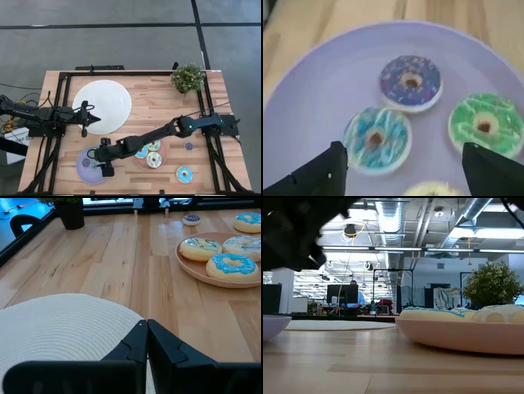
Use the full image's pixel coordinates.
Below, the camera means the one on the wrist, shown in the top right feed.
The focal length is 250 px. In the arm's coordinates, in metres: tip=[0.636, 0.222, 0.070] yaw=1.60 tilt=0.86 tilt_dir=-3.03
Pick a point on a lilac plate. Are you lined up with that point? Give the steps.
Lilac plate: pixel (296, 101)
Going straight down, the gripper lands at: (408, 181)
Error right in the image ≈ -0.081 m
Error up in the image ≈ 0.057 m
Image right, in the arm's axes = (cos(yaw), sin(yaw)) = (cos(1.60), sin(1.60)) = (-0.029, 1.000)
Image up, in the arm's axes = (-sin(yaw), cos(yaw)) = (-1.000, -0.029)
Move = error right · image right + error up · image up = -0.081 · (-0.029, 1.000) + 0.057 · (-1.000, -0.029) = (-0.055, -0.083) m
Goal = tip + move = (0.636, 0.222) + (-0.055, -0.083) = (0.581, 0.139) m
Distance to move = √((-0.055)² + (-0.083)²) = 0.100 m
Lined up (within 0.02 m)? 0.100 ≥ 0.02, so no
